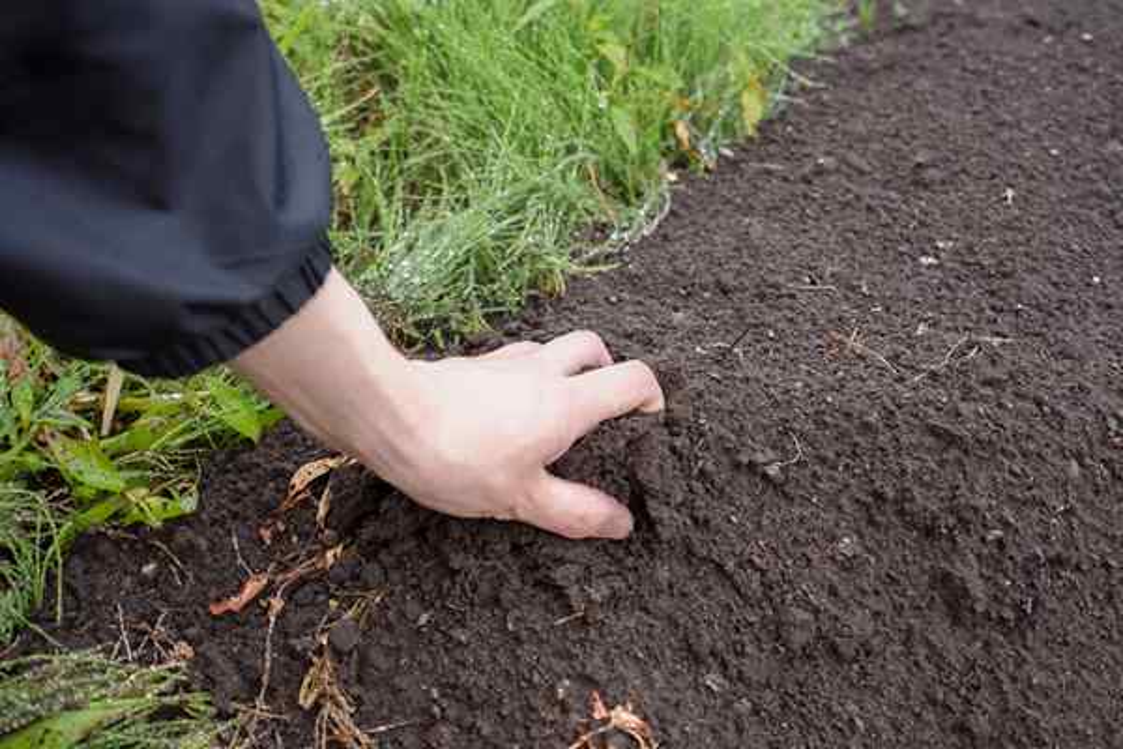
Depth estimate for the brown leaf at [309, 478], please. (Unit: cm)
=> About 107.9 centimetres from the camera.
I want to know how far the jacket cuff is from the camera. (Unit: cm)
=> Maybe 80.3 centimetres.
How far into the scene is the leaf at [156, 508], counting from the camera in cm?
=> It's about 107.7 centimetres away.
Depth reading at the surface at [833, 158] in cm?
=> Around 136.6 centimetres.
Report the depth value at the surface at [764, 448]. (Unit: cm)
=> Maybe 106.4 centimetres.
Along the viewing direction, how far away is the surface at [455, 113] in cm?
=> I'd estimate 131.9 centimetres.
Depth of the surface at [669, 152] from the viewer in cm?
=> I'd estimate 140.1 centimetres.
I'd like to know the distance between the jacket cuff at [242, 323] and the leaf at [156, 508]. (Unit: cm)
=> About 30.7 centimetres apart.
